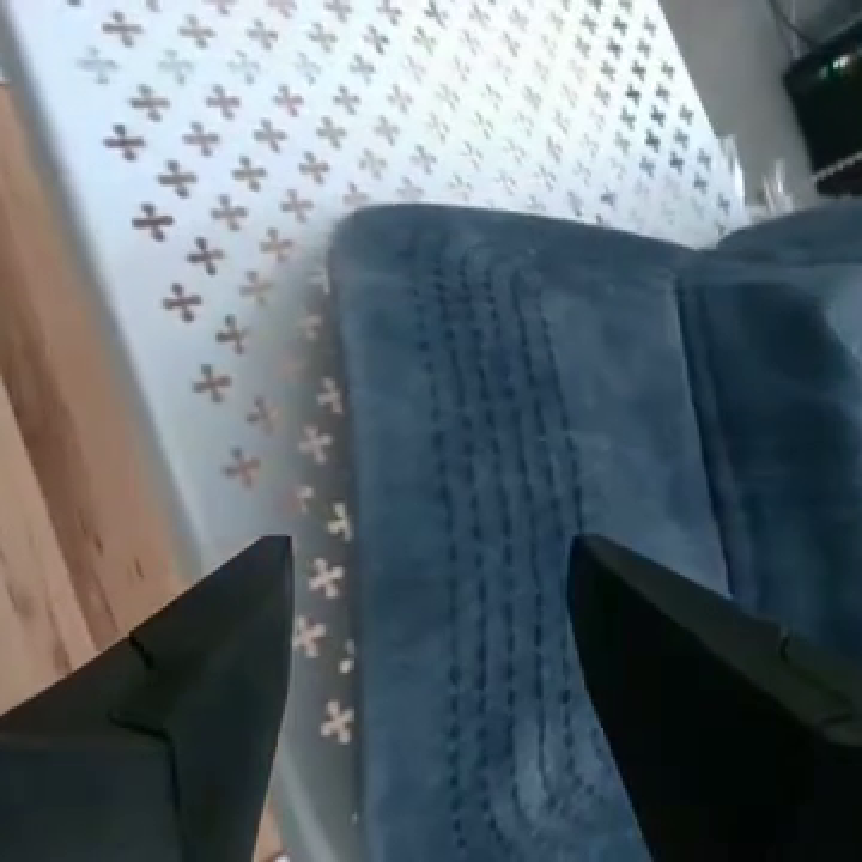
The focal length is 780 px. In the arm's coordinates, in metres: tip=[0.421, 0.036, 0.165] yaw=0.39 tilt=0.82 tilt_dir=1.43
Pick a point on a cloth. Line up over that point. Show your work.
Cloth: pixel (618, 384)
Where the gripper would land: (369, 581)
Error right in the image ≈ 0.052 m
Error up in the image ≈ 0.041 m
Image right, in the arm's axes = (cos(yaw), sin(yaw)) = (cos(0.39), sin(0.39)) = (0.925, 0.380)
Image up, in the arm's axes = (-sin(yaw), cos(yaw)) = (-0.380, 0.925)
Move = error right × image right + error up × image up = 0.052 × (0.925, 0.380) + 0.041 × (-0.380, 0.925) = (0.033, 0.058) m
Target = tip + move = (0.421, 0.036) + (0.033, 0.058) = (0.454, 0.094) m
Length of the move = √(0.033² + 0.058²) = 0.067 m
Lined up to begin with (within 0.02 m)? 0.067 ≥ 0.02, so no
